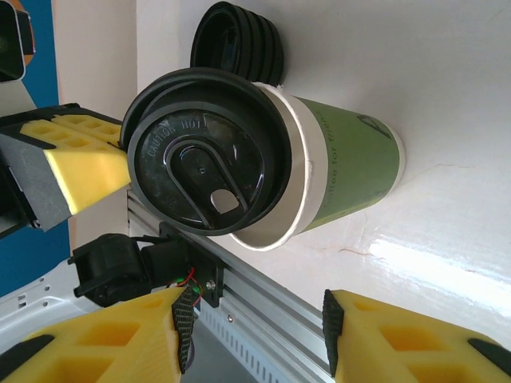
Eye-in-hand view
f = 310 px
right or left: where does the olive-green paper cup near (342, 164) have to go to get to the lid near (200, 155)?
Left.
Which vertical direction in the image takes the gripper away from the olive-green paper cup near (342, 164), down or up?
Down.
